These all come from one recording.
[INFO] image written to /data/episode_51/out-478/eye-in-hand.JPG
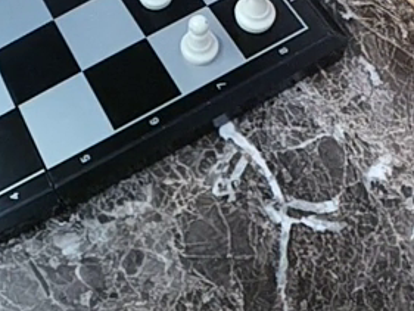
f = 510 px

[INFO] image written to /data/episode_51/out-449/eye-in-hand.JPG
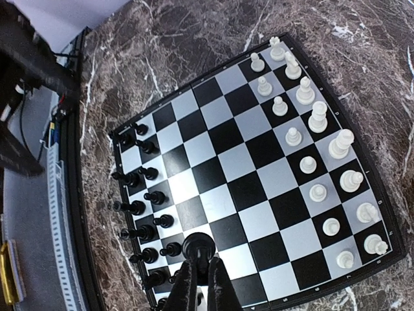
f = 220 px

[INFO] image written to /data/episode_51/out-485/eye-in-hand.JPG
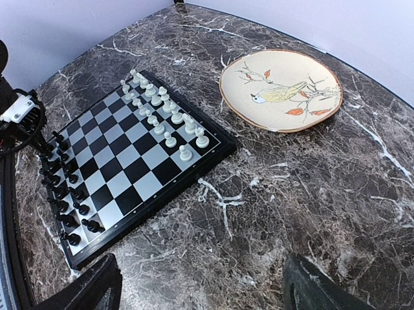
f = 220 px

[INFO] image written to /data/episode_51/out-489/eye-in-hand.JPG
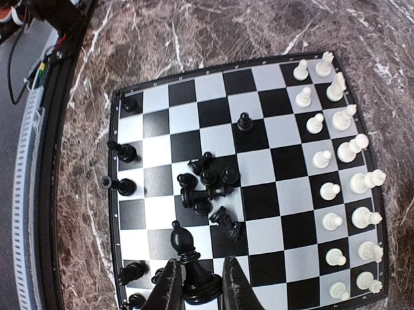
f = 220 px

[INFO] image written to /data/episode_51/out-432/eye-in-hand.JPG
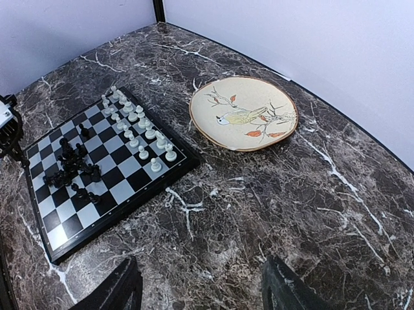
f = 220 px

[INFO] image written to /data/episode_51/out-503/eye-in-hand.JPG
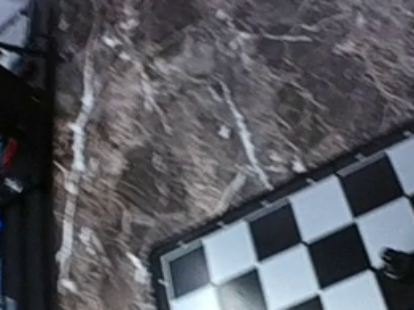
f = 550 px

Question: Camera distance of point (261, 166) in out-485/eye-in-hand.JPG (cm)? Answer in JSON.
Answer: {"value_cm": 28.3}

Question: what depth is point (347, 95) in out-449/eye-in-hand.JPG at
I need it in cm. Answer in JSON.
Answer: {"value_cm": 20.2}

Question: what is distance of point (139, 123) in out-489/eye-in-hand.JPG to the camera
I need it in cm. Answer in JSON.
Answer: {"value_cm": 24.0}

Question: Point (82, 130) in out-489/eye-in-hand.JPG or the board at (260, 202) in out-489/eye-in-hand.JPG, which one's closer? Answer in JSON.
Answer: {"value": "board at (260, 202) in out-489/eye-in-hand.JPG"}

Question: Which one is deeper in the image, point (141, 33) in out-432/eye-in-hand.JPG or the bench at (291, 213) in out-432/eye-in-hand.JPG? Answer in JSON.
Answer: {"value": "point (141, 33) in out-432/eye-in-hand.JPG"}

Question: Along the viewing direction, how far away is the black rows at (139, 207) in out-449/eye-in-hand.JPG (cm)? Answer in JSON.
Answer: {"value_cm": 25.2}

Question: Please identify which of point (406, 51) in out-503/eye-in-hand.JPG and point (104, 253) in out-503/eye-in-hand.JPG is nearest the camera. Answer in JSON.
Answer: {"value": "point (406, 51) in out-503/eye-in-hand.JPG"}

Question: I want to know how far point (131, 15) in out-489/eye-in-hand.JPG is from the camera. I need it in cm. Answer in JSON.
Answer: {"value_cm": 32.9}

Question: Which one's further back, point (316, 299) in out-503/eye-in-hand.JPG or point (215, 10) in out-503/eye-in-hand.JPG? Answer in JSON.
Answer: {"value": "point (215, 10) in out-503/eye-in-hand.JPG"}

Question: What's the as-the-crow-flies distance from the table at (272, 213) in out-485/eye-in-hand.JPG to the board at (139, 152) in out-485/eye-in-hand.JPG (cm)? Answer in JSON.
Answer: {"value_cm": 20.0}

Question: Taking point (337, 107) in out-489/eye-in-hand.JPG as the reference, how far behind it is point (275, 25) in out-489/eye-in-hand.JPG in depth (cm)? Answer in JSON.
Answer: {"value_cm": 6.2}

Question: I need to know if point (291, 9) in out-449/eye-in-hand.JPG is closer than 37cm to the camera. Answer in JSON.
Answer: {"value": true}

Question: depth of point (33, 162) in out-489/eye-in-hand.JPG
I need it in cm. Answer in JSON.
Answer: {"value_cm": 28.6}

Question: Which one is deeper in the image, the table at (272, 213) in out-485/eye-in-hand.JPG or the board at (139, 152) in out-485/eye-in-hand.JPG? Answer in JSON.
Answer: {"value": "board"}

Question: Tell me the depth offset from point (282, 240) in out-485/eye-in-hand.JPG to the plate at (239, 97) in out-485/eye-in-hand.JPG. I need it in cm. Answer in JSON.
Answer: {"value_cm": 11.3}

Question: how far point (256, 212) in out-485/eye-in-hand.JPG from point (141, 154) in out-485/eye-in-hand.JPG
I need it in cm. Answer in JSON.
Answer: {"value_cm": 17.8}

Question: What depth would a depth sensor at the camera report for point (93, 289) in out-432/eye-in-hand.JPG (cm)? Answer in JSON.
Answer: {"value_cm": 24.2}

